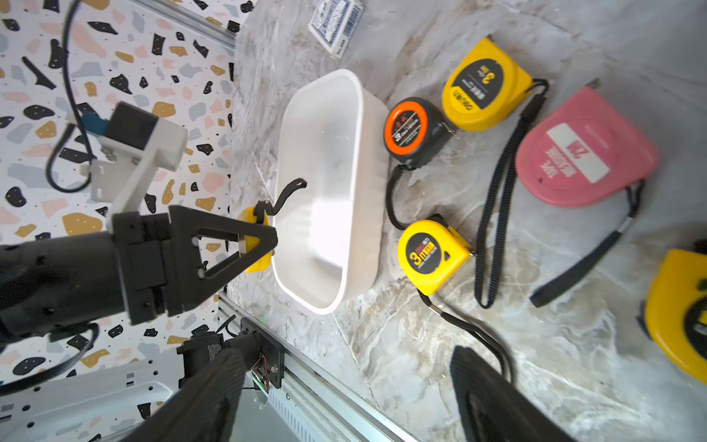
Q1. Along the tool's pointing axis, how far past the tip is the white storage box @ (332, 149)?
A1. around 30.4 cm

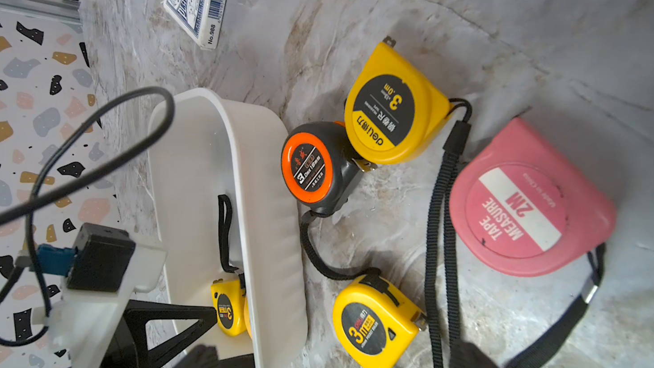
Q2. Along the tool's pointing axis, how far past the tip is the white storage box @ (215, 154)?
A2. around 25.6 cm

